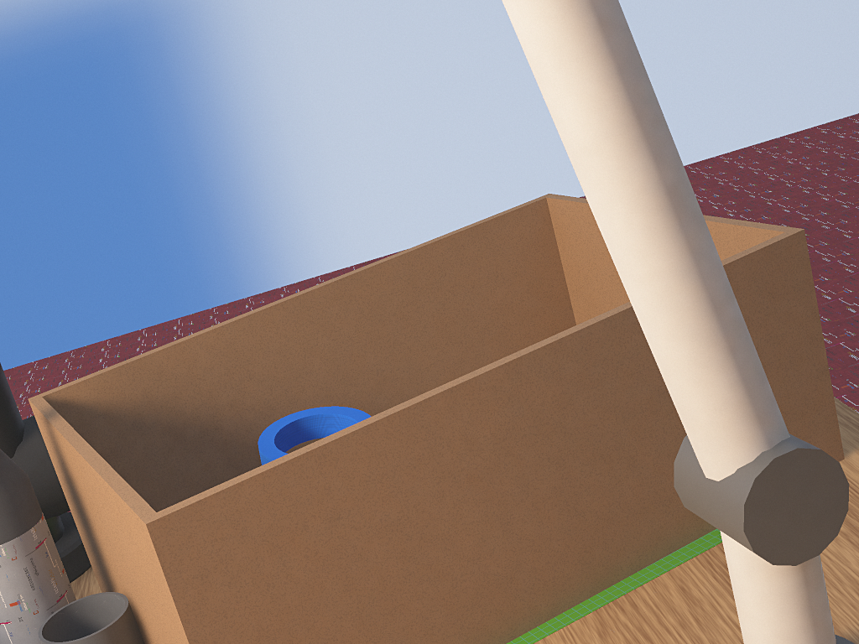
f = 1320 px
Q1. The point at <220, 403> and the point at <470, 636>: distance? (in inches) A rough figure will do. Just the number.
A1. 16

Q2. If I'm looking through this camera, how far away is the point at <220, 403>? (in inches) A rough figure will do. Just the number.
A2. 52

Q3. Camera distance of the point at <96, 444>? (in inches) A rough figure will do. Just the number.
A3. 50

Q4. camera to the point at <470, 636> longer than camera to the point at <425, 386>?
A4. No.

Q5. does the point at <458, 383> exceed 60 inches in distance from the camera
A5. No.

Q6. Depth reading at the point at <396, 506>? (in inches) A rough figure will do. Just the number.
A6. 39

